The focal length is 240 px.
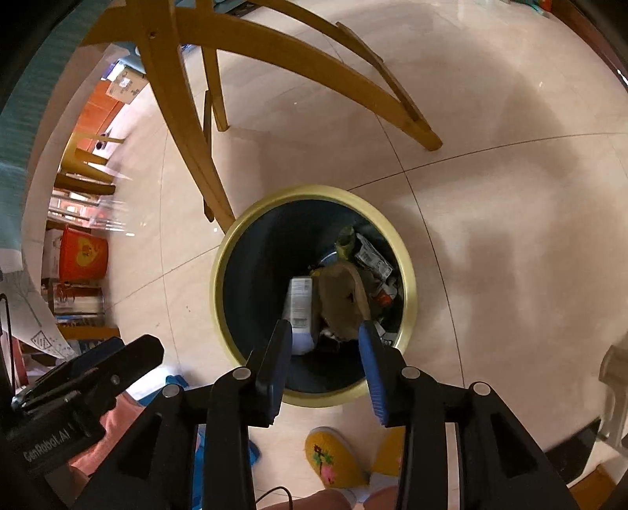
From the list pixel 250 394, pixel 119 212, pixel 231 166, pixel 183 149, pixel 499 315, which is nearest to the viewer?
pixel 250 394

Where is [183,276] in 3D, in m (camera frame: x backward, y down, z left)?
(-0.745, 0.029, 0.489)

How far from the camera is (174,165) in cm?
81.1

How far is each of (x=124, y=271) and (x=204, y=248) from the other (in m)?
0.62

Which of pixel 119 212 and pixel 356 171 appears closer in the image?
pixel 356 171

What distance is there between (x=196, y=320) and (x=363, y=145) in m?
0.73

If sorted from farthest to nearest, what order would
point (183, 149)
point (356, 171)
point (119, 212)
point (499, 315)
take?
point (119, 212)
point (356, 171)
point (499, 315)
point (183, 149)

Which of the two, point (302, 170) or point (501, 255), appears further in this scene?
point (302, 170)

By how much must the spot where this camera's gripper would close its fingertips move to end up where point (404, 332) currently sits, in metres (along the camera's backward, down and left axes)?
(-0.125, 0.035, -0.090)

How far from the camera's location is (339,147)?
588 mm

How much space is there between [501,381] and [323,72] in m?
0.71

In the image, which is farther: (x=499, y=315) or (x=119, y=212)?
(x=119, y=212)

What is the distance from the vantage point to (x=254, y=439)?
597 mm

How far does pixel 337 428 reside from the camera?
526 mm

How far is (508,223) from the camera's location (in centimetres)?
43.9

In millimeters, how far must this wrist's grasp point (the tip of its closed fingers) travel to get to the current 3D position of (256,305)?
298

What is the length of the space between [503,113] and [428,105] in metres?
0.23

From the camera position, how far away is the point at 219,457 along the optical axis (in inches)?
1.76

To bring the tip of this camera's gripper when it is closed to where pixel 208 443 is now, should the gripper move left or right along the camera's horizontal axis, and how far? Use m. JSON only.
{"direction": "left", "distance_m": 0.033}

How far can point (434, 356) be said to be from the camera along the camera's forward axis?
1.589 feet

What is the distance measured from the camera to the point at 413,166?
0.52m

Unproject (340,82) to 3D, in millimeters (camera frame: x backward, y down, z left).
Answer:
(-273, -265, -25)

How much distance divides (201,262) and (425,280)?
657mm

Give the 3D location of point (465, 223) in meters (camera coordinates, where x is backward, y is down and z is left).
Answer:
(-0.479, -0.101, -0.323)

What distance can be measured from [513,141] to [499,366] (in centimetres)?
57.4

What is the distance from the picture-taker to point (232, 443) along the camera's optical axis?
50mm

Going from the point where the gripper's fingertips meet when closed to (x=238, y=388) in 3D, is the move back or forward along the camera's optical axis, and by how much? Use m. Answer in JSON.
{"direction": "back", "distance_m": 0.059}
